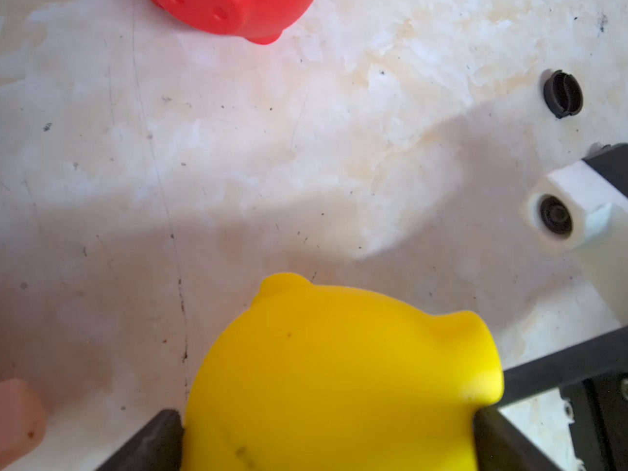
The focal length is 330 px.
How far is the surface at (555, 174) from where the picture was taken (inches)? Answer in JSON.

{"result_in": 5.7}

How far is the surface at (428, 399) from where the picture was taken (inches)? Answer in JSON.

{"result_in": 3.0}

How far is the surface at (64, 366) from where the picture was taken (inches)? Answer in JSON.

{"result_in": 5.6}

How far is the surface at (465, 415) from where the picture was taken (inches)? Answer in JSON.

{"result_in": 3.1}

